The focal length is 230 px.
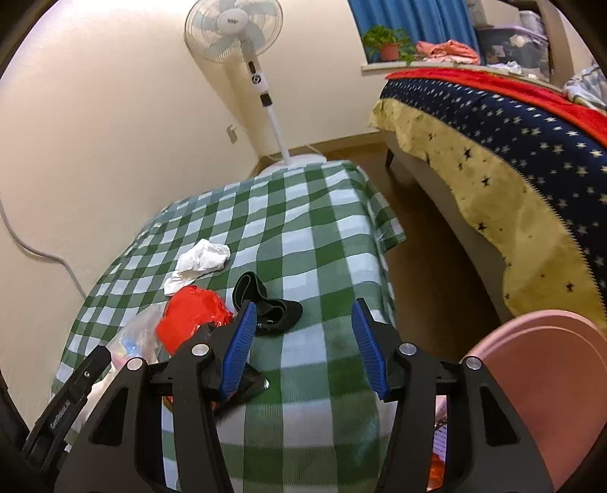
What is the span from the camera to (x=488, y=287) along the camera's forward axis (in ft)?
1.042

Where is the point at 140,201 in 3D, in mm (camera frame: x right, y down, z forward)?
(-409, -121, 474)

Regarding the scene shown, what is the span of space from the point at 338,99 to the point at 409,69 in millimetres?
490

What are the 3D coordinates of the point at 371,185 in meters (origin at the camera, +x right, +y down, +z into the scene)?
(0.115, -0.108, 0.371)

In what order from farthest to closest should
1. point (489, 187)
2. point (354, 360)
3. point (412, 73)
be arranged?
point (412, 73)
point (489, 187)
point (354, 360)

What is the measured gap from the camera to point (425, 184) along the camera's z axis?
1.872ft

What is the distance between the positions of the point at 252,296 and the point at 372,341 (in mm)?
116

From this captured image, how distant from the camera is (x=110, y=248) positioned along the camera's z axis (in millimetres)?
372

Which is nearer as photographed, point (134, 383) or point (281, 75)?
point (134, 383)

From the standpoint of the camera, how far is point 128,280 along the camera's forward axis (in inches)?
11.74

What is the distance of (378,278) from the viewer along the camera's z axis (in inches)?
7.22

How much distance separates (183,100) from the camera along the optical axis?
66.3 centimetres

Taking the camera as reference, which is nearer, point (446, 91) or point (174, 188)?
point (446, 91)

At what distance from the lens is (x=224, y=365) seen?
0.071 m

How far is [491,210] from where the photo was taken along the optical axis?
267 millimetres

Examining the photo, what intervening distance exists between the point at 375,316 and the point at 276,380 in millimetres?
82

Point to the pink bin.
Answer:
(546, 383)

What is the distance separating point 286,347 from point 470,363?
12.5 cm
